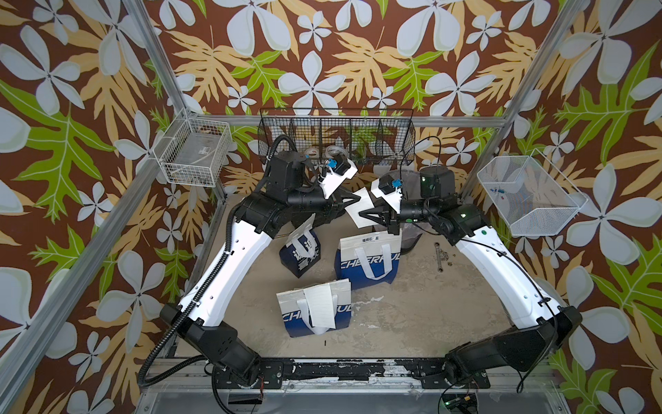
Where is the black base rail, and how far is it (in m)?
(433, 373), 0.758 m
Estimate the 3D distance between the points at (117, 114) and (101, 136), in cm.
8.9
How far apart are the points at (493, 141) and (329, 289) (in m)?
0.897
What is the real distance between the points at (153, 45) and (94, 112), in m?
0.324
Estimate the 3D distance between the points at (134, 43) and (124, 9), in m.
0.078
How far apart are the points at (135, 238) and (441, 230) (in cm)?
80.5
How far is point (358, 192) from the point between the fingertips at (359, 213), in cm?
7.5
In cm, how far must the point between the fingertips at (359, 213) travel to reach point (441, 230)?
21.0
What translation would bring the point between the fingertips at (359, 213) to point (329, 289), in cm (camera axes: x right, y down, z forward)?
-7.7, 20.0, 1.3
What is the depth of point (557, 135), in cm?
74.9
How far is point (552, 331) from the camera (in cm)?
39.5
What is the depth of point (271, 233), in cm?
47.4
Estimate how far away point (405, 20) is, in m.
0.727
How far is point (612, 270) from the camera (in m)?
0.591
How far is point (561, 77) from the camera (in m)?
0.748
